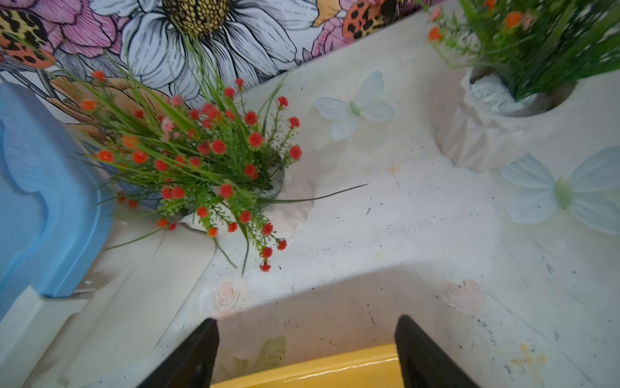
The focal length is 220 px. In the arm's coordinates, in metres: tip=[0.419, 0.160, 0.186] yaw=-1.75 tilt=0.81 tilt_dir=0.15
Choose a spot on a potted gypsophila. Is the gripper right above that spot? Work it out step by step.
Potted gypsophila: pixel (539, 45)
Going straight down, the gripper lands at: (354, 292)
Offset right in the picture ~ 0.153 m
Offset up in the picture ~ 0.167 m
Picture right, in the arm's axes = (cos(yaw), sin(yaw)) = (cos(-1.75), sin(-1.75)) = (-0.178, -0.984)
Picture up, in the arm's axes = (-sin(yaw), cos(yaw)) = (0.984, -0.178)
Move = offset right * picture right + offset up * picture up = 0.153 * (-0.178, -0.984) + 0.167 * (0.984, -0.178) = (0.137, -0.180) m
Target = tip + move = (0.419, 0.160) + (0.137, -0.180) = (0.556, -0.020) m
Distance to move = sqrt(0.137**2 + (-0.180)**2) = 0.226 m
Lined up (within 0.02 m)? 0.226 >= 0.02, so no
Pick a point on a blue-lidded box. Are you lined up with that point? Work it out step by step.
Blue-lidded box: pixel (55, 228)
Going straight down, the gripper lands at: (354, 292)
Offset right in the picture ~ -0.213 m
Offset up in the picture ~ 0.051 m
Picture right, in the arm's axes = (cos(yaw), sin(yaw)) = (cos(-1.75), sin(-1.75)) = (-0.178, -0.984)
Picture up, in the arm's axes = (-sin(yaw), cos(yaw)) = (0.984, -0.178)
Move = offset right * picture right + offset up * picture up = -0.213 * (-0.178, -0.984) + 0.051 * (0.984, -0.178) = (0.088, 0.201) m
Target = tip + move = (0.419, 0.160) + (0.088, 0.201) = (0.507, 0.361) m
Distance to move = sqrt(0.088**2 + 0.201**2) = 0.219 m
Lined up (within 0.02 m)? 0.219 >= 0.02, so no
